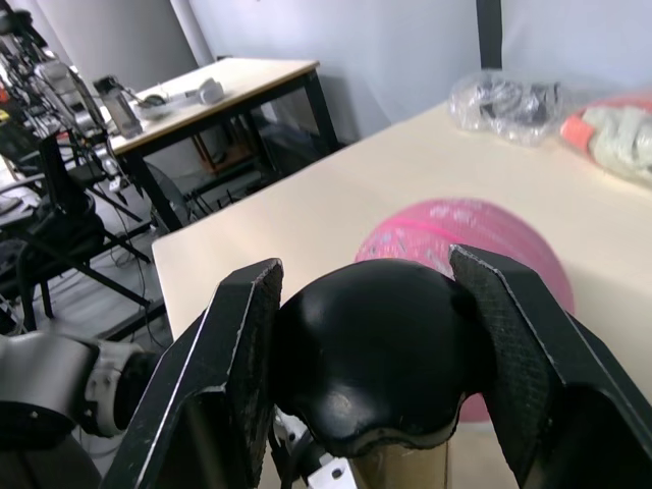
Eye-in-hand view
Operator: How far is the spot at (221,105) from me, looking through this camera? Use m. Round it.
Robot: 1.45 meters or so.
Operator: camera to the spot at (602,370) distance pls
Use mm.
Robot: About 58 millimeters.
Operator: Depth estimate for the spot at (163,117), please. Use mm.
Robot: The depth is 1509 millimeters.
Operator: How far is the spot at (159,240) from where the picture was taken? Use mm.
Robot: 795 millimeters.
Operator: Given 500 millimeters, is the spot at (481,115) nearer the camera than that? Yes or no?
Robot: No.
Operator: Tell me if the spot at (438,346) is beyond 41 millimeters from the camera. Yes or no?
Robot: Yes.
